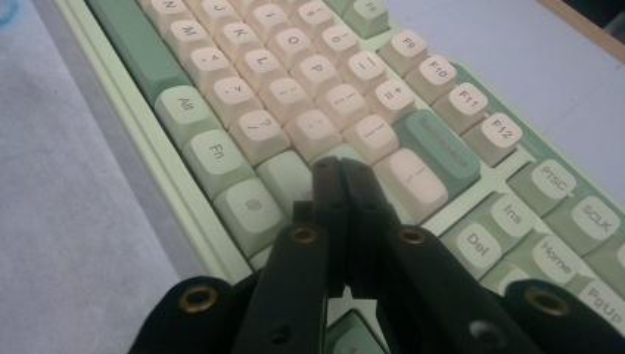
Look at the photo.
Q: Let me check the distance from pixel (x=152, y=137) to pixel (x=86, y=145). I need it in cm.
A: about 4 cm
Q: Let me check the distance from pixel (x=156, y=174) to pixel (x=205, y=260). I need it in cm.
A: about 4 cm
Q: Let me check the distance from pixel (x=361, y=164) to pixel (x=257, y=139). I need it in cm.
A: about 4 cm
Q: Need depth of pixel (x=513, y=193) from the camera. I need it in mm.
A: about 127 mm
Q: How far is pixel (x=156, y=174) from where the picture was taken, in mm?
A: about 111 mm
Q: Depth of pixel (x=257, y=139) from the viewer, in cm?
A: about 11 cm
